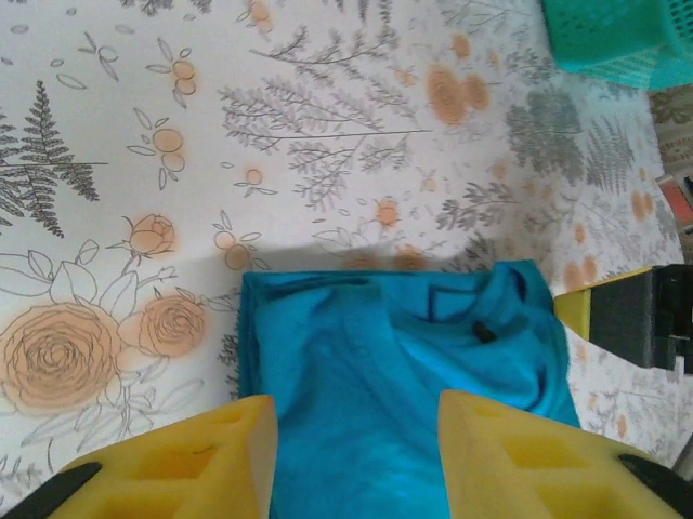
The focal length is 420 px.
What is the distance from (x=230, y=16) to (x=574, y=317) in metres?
0.278

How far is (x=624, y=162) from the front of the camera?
0.525 m

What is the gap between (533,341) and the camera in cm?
25.8

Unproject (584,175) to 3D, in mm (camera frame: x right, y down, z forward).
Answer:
(250, -90, 448)

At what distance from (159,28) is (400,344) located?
18.6 cm

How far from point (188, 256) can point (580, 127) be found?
0.448 metres

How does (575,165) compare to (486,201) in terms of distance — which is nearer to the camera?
(486,201)

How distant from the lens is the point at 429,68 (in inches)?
12.23

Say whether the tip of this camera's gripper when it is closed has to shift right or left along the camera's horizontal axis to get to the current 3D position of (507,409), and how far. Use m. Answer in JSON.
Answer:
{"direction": "right", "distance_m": 0.028}

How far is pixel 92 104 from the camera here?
173mm

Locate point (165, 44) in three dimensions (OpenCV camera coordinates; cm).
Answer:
(-8.6, -10.0, 19.4)

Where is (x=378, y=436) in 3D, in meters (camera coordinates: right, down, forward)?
(0.012, 0.076, 0.182)

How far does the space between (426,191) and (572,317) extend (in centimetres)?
13.1

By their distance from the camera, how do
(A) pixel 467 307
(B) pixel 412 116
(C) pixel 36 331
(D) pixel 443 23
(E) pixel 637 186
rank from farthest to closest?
(E) pixel 637 186
(D) pixel 443 23
(B) pixel 412 116
(A) pixel 467 307
(C) pixel 36 331

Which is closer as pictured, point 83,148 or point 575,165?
point 83,148

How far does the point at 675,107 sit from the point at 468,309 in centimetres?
62.3

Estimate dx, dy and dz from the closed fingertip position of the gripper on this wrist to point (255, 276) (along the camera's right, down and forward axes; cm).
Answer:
(-4.4, -2.7, 9.4)

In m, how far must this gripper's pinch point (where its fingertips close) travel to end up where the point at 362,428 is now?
0.094

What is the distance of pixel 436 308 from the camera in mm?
243

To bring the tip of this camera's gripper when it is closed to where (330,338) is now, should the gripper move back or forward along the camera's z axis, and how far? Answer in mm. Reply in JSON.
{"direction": "forward", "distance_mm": 94}

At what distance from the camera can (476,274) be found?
277 millimetres

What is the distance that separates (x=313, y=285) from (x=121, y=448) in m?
0.129

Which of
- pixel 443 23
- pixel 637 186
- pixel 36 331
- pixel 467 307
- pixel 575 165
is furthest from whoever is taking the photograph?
pixel 637 186

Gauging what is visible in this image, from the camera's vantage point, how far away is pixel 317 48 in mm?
250

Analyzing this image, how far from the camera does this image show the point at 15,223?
0.153 meters

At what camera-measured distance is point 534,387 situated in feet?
0.806
